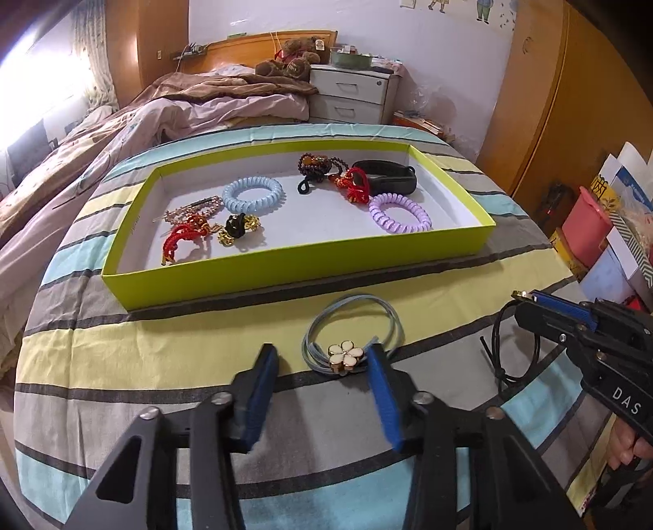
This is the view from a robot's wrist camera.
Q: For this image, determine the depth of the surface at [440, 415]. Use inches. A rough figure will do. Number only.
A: 3
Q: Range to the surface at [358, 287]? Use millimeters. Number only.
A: 154
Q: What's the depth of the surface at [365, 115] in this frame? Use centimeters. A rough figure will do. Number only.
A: 102
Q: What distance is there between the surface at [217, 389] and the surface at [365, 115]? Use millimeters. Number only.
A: 1297
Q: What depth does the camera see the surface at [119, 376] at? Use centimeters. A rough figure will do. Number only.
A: 10
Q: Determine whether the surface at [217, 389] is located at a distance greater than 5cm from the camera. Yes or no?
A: Yes.
